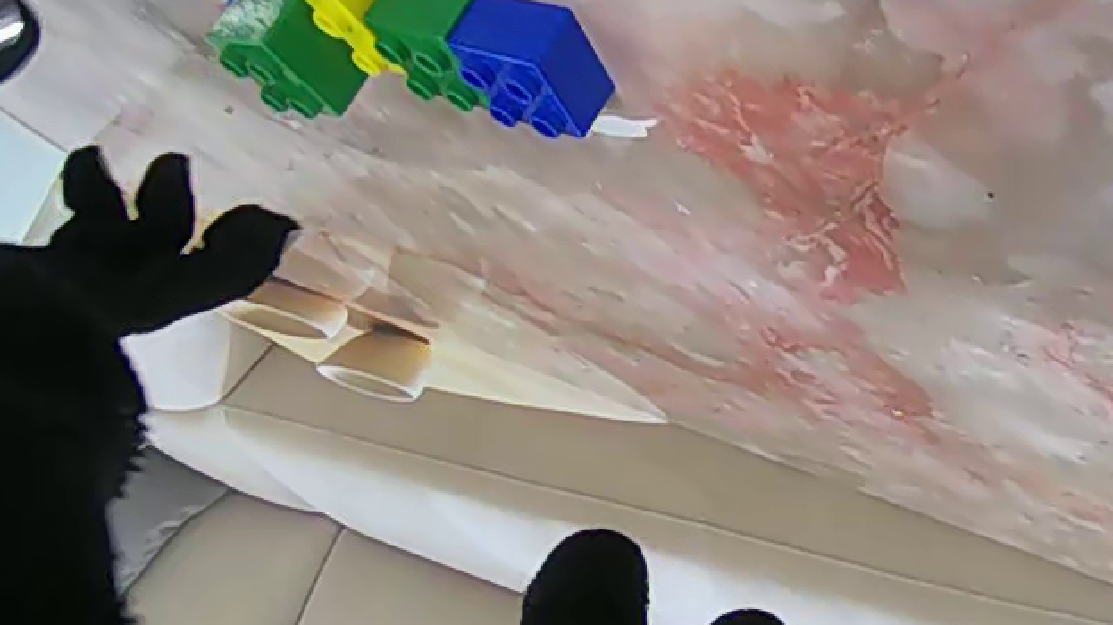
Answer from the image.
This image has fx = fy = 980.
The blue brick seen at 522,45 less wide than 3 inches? yep
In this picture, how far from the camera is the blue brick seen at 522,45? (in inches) 9.9
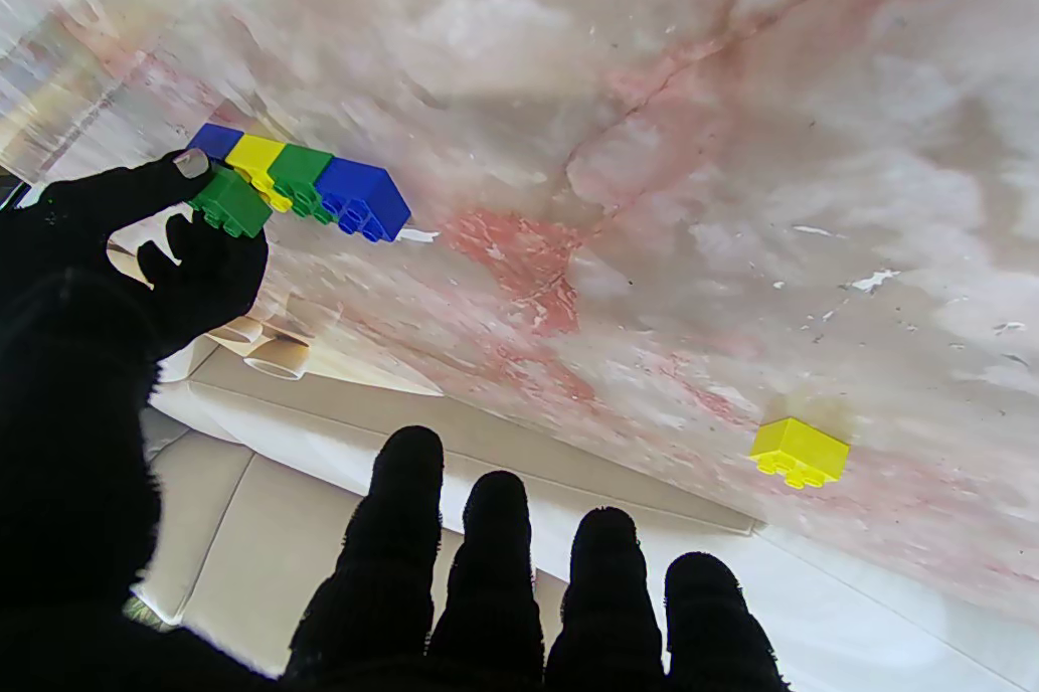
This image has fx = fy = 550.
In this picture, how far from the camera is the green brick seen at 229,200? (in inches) 11.1
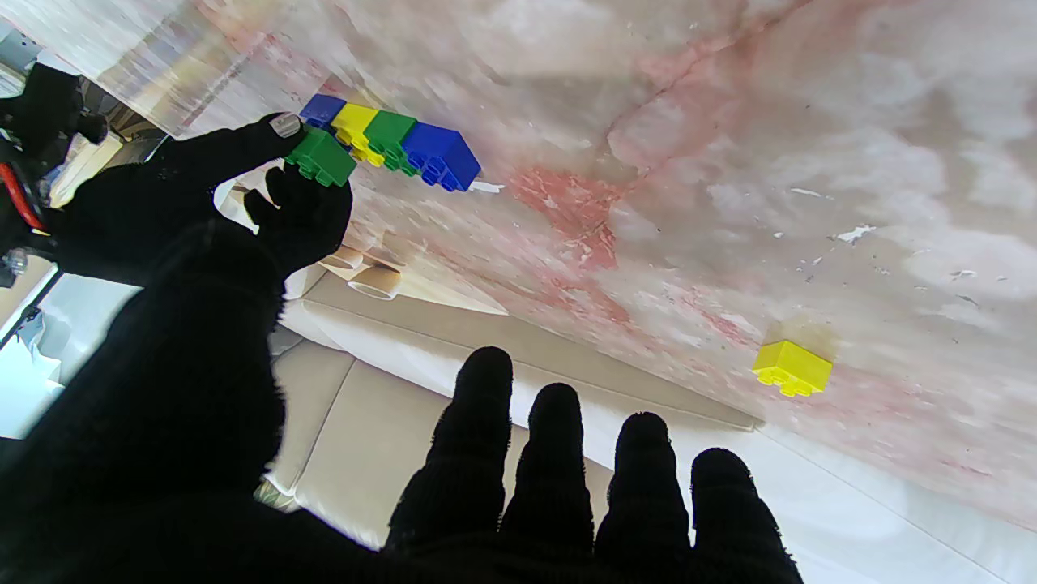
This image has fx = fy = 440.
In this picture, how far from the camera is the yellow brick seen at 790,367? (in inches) 10.6
